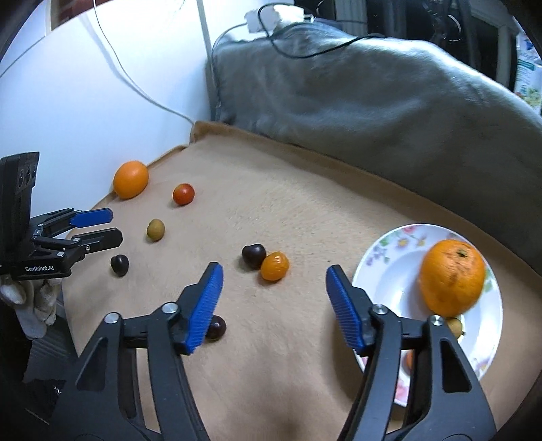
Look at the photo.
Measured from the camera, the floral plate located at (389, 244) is 17.5 cm away.
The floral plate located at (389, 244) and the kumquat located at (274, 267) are 11.2 cm apart.
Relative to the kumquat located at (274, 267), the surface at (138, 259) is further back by 3.8 cm.
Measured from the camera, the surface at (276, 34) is 24.3 cm away.
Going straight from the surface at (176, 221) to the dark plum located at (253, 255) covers 13.4 cm.
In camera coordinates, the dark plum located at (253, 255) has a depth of 20.0 cm.
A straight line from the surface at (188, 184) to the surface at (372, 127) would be 25.7 cm long.
